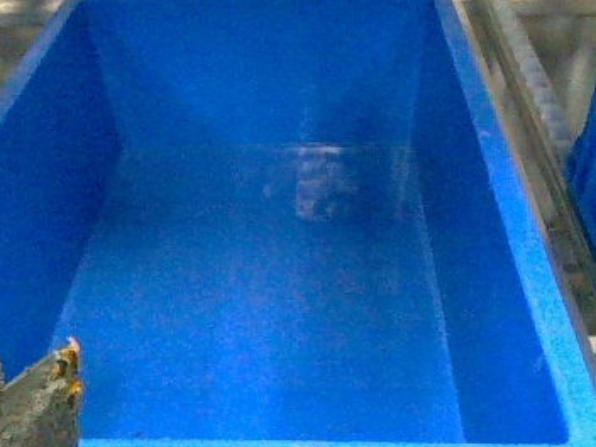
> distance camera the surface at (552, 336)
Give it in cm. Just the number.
32.4
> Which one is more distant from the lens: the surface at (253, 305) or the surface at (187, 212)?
surface at (187, 212)
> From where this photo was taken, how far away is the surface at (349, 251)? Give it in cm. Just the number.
62.2
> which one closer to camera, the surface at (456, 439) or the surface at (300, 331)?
surface at (456, 439)
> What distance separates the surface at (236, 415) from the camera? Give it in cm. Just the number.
49.1
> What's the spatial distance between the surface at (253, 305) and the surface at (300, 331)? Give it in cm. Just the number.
5.0
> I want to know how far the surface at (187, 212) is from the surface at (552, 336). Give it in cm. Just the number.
42.4
